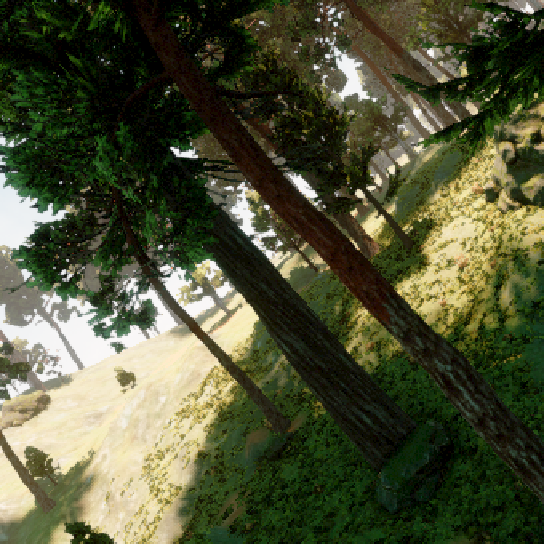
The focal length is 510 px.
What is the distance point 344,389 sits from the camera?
16187 millimetres

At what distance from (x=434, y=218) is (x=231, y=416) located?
54.2ft

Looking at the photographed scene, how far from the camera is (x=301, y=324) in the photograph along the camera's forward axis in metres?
16.4

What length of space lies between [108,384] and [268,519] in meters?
51.6

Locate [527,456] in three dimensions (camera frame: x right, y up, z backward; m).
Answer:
(4.10, -2.95, -7.75)

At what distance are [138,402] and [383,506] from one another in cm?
3024

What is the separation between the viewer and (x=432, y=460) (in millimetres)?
14897

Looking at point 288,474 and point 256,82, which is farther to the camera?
point 256,82

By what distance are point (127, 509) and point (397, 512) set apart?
2387 cm

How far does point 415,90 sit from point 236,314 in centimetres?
4728

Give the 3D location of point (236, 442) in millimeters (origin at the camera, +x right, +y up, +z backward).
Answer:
(-1702, -9135, -28651)

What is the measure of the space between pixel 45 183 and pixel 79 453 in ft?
143

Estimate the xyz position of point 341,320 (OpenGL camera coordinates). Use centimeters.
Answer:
(423, -280, -2973)

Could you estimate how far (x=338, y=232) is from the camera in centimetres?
865

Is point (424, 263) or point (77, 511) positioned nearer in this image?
point (424, 263)

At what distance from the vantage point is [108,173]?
344 inches

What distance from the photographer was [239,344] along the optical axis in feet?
132

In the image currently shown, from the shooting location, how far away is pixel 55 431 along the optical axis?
189 feet

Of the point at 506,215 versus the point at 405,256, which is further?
the point at 405,256

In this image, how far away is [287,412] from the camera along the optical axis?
2788cm

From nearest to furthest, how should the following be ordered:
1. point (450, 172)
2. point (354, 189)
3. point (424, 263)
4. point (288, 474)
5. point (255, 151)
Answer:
point (255, 151) → point (288, 474) → point (424, 263) → point (354, 189) → point (450, 172)

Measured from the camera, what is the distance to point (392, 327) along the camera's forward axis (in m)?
8.36

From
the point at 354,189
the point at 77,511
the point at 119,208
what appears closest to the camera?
the point at 119,208
